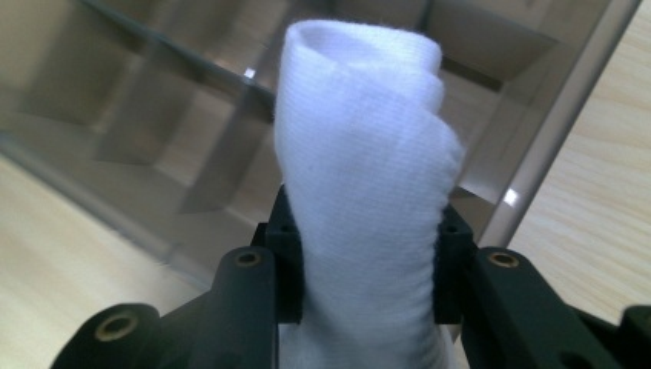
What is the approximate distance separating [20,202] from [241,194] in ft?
0.544

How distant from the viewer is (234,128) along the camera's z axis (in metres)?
0.170

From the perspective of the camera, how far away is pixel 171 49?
0.595ft

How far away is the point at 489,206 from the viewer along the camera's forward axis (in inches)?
4.68

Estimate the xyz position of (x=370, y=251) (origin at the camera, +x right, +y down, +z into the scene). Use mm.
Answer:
(10, 15, 72)

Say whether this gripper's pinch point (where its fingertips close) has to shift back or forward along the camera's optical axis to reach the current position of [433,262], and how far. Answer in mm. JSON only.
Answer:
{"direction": "back", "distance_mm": 35}

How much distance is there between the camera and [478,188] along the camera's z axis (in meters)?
0.141

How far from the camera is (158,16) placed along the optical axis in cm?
22.4

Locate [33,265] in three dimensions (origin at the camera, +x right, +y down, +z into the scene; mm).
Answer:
(-202, 56, 230)

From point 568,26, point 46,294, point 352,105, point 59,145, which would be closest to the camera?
point 352,105

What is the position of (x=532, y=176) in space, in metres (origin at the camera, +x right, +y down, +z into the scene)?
(0.069, -0.003, 0.111)

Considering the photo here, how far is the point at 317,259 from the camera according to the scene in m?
0.076

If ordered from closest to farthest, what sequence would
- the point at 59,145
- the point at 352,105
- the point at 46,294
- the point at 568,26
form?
the point at 352,105 → the point at 568,26 → the point at 59,145 → the point at 46,294

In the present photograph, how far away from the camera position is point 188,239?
0.465 feet

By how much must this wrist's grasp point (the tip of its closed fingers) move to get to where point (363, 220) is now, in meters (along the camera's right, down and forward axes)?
(-0.001, 0.001, -0.042)

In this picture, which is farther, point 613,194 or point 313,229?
point 613,194

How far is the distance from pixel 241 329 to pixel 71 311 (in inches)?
9.46

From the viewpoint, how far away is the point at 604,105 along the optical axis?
18.1 cm

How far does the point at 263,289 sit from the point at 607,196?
0.201 metres

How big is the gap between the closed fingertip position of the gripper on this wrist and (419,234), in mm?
42

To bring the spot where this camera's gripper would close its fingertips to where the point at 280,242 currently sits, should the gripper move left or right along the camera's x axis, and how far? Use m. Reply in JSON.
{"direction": "left", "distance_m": 0.019}

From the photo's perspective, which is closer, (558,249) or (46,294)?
(558,249)

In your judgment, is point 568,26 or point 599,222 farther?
point 599,222

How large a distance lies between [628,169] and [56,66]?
0.326m

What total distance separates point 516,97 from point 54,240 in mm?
297

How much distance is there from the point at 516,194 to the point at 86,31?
0.243m

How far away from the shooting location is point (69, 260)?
0.226 meters
